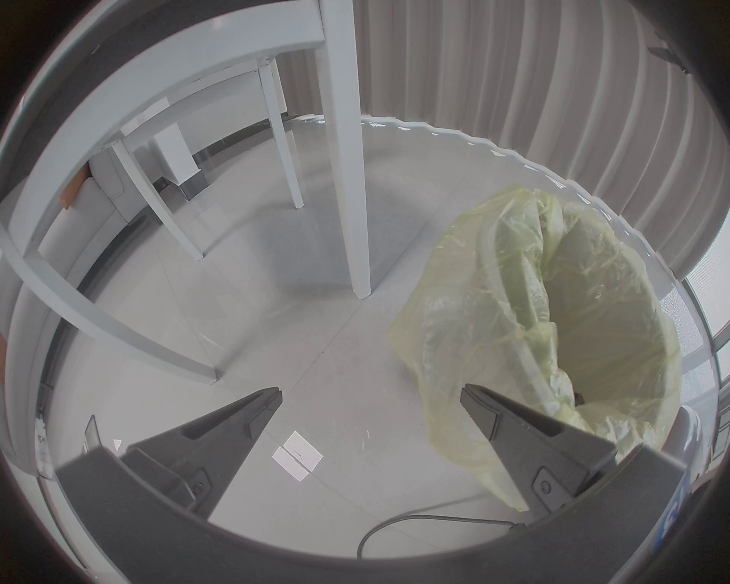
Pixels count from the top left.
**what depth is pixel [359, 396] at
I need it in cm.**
I'd estimate 28.0 centimeters.

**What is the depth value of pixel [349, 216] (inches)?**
8.5 inches, roughly.

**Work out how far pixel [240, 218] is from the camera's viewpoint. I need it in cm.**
About 55.5 centimeters.

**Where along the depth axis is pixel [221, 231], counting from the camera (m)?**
It's about 0.530 meters away.

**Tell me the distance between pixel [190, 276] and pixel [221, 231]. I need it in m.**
Roughly 0.182 meters in a straight line.

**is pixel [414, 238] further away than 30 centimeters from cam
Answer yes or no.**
Yes

